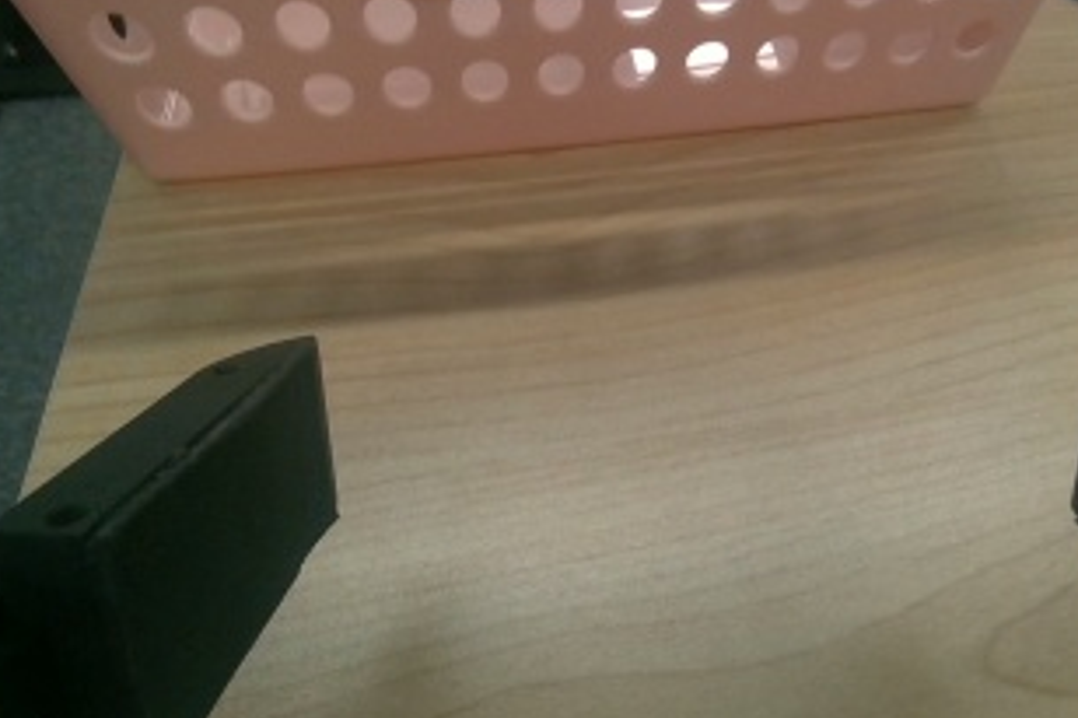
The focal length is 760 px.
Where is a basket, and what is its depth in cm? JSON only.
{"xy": [285, 33], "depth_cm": 13.6}
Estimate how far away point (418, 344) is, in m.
0.142
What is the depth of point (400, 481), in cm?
12.7
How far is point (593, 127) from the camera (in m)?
0.167
